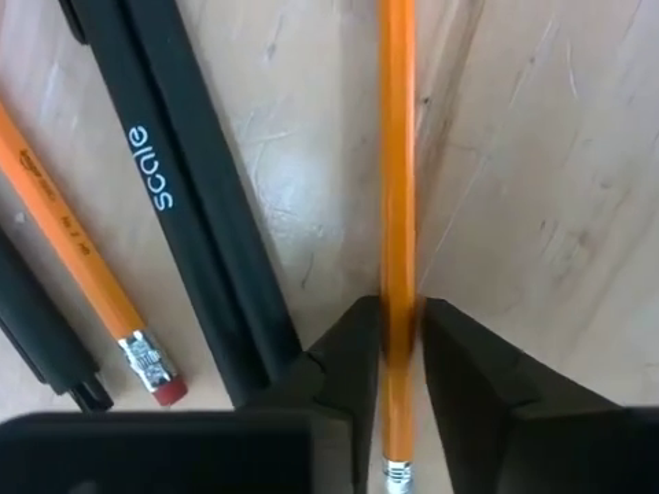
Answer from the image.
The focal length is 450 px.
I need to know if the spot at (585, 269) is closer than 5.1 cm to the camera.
No

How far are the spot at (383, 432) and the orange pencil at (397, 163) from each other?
Around 64 mm

